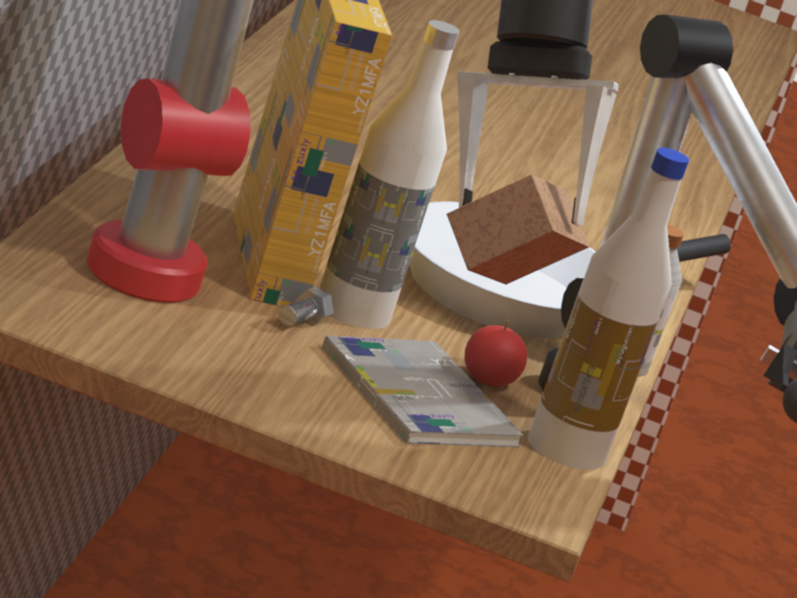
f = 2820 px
Please report the distance between the lens and the surface at (309, 289).
Answer:
8.8 feet
Estimate how far from the lens the bottle at (610, 328) is.
Answer:
8.3 feet
I'd like the distance from the camera to the bolt at (308, 308).
Answer:
8.7 feet
Camera distance of the surface at (570, 58)?
Answer:
7.0 feet
